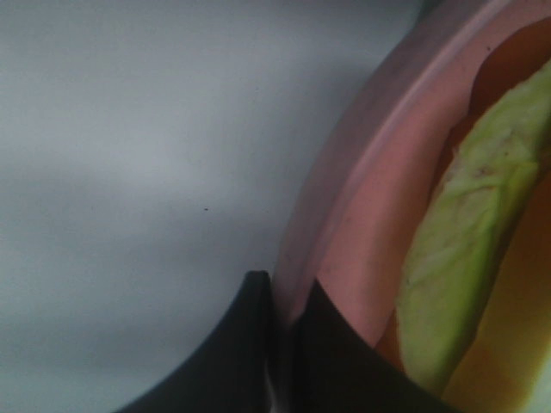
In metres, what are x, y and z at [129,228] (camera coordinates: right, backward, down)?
(-0.072, -0.212, 0.019)

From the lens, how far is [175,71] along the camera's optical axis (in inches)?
8.07

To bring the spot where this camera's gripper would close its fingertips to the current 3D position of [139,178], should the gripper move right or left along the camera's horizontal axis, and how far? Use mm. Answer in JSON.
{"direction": "left", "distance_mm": 66}

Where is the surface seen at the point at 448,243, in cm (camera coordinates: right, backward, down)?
(4.3, -10.7, 1.3)

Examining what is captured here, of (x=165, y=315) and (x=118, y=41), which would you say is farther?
(x=165, y=315)

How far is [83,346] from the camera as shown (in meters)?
0.215

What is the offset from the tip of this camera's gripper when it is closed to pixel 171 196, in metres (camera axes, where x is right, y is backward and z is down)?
(-0.053, -0.099, -0.028)

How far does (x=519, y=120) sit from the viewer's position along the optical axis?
10.3 cm

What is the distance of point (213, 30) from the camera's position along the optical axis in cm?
20.9

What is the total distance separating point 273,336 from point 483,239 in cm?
5.7

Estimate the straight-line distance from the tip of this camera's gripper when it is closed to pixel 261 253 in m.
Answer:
0.134

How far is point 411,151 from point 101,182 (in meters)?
0.149

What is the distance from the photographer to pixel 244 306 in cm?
9.3

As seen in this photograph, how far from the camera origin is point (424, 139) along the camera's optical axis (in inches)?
4.17

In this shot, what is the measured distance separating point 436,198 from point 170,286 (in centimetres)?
16.5

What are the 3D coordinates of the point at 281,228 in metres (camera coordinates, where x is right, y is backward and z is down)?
(0.004, -0.257, 0.023)

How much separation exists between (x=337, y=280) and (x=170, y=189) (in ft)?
0.420

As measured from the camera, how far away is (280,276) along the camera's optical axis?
10.1 cm

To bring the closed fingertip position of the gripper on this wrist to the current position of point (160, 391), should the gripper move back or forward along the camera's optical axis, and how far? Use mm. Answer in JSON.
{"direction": "back", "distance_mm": 56}

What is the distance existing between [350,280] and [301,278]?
3.0cm

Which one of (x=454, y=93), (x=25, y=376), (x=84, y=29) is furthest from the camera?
(x=25, y=376)

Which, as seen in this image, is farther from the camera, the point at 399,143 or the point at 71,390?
the point at 71,390

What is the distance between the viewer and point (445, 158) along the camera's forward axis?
10.7cm

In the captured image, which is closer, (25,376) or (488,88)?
(488,88)

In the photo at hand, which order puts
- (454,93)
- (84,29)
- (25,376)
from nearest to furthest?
1. (454,93)
2. (84,29)
3. (25,376)

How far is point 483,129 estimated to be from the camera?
0.338ft
